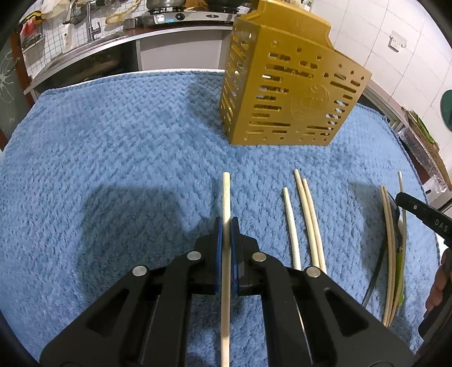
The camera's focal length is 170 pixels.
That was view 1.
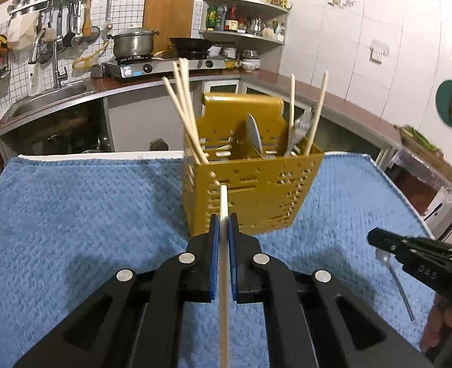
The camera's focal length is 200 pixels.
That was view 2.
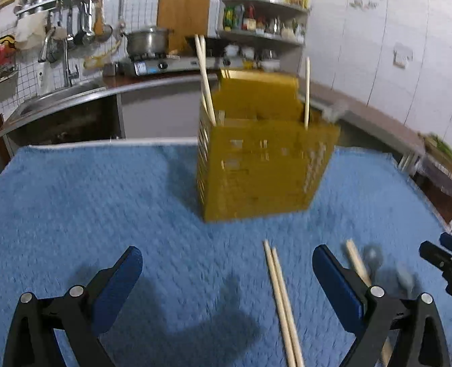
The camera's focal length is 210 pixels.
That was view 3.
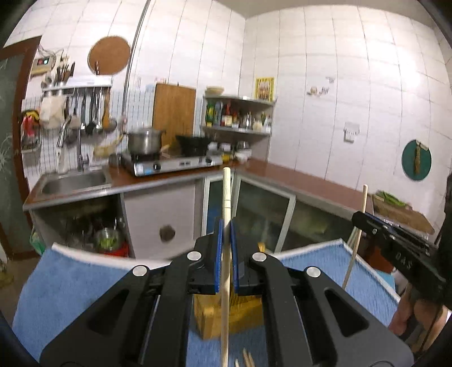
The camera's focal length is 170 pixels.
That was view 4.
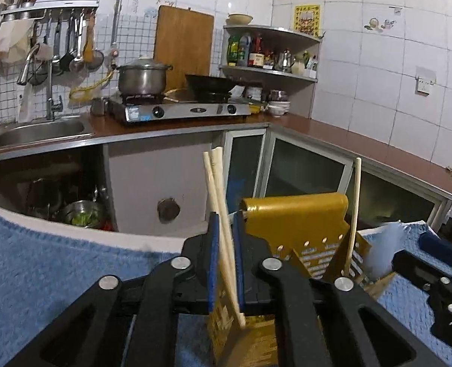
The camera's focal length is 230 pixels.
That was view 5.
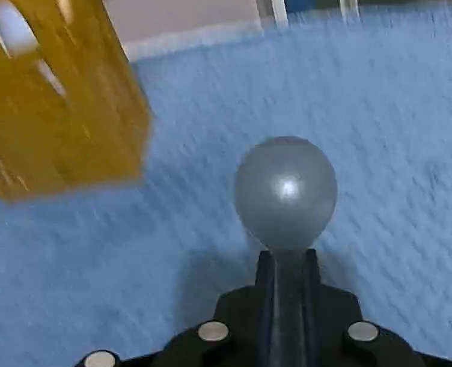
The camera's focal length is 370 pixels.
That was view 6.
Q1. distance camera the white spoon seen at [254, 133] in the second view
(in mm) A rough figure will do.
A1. 216 mm

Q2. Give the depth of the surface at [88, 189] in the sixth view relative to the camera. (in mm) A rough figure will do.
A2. 277 mm

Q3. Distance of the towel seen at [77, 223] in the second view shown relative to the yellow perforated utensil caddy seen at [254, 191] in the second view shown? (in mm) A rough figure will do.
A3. 251 mm

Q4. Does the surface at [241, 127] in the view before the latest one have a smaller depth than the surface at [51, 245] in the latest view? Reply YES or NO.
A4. NO

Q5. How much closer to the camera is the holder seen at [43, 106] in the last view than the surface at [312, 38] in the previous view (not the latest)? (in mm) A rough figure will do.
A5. 1141 mm

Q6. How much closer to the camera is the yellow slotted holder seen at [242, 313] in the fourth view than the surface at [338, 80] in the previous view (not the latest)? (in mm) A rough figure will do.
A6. 1217 mm

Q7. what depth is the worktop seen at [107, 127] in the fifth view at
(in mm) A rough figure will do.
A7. 879 mm

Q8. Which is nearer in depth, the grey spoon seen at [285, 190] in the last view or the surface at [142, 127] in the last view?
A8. The grey spoon seen at [285, 190] in the last view

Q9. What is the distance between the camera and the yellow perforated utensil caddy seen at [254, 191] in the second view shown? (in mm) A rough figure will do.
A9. 207 mm

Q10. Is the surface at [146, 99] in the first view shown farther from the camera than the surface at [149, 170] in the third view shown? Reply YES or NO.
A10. NO

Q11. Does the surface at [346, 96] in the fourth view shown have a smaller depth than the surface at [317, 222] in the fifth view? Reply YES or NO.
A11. NO

